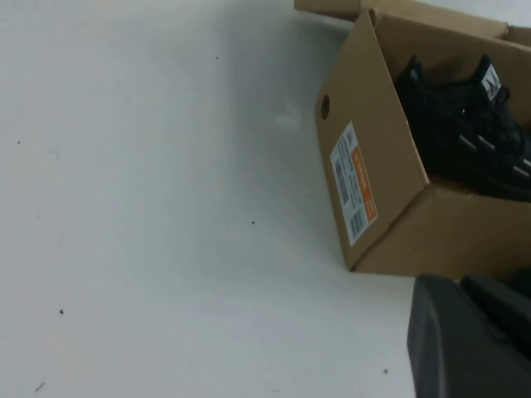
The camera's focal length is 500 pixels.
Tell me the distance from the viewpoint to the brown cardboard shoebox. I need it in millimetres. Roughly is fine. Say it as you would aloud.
Three hundred eighty millimetres.
